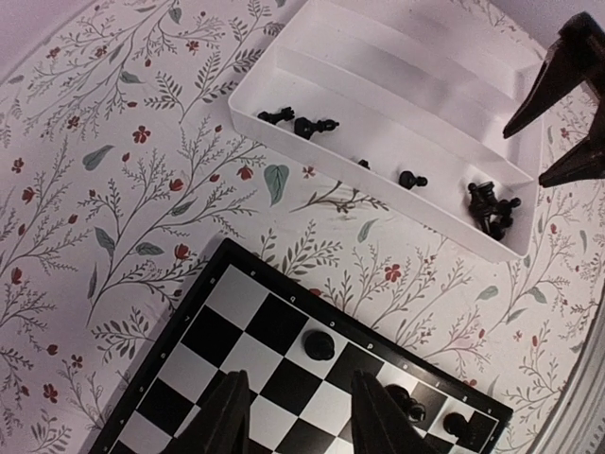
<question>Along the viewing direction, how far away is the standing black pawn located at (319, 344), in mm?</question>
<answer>~203mm</answer>
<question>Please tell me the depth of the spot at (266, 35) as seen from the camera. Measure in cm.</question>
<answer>~28.5cm</answer>
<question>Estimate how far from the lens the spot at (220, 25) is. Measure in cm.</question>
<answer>~28.4cm</answer>
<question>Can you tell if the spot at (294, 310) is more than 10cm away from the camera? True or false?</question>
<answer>True</answer>
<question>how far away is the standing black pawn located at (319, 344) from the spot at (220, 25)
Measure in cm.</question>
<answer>~31.1cm</answer>
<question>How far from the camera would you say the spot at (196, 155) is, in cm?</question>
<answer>~24.6cm</answer>
